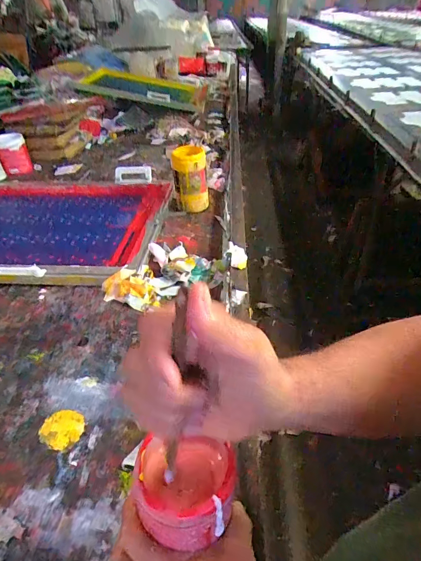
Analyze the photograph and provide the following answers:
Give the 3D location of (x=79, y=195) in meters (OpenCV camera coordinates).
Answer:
(-0.443, -0.285, 1.194)

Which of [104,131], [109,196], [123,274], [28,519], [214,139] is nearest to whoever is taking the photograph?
[28,519]

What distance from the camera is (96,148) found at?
177.8 centimetres

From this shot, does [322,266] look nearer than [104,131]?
Yes

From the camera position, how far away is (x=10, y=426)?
21.00 inches

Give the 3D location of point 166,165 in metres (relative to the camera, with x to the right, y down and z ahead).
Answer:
(-0.189, -0.494, 1.525)

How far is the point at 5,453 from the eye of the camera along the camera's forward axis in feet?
1.637

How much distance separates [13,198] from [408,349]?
4.187ft

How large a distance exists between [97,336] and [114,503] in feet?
1.013

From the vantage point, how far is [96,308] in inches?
29.28

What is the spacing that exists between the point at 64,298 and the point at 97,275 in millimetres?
86

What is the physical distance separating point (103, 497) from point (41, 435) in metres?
0.144

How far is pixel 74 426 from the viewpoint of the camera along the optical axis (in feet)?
1.718

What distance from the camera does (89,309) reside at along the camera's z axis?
2.440ft

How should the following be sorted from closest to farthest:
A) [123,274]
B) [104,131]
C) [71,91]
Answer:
[123,274], [104,131], [71,91]

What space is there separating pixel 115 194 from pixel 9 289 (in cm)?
53.2

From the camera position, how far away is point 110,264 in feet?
2.896

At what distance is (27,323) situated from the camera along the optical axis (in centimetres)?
71.6

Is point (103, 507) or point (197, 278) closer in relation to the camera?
point (103, 507)

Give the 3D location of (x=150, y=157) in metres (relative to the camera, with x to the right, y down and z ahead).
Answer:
(-0.269, -0.557, 1.597)

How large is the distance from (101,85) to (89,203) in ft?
5.175

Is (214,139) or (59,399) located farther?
(214,139)

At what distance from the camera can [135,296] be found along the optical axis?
28.67 inches
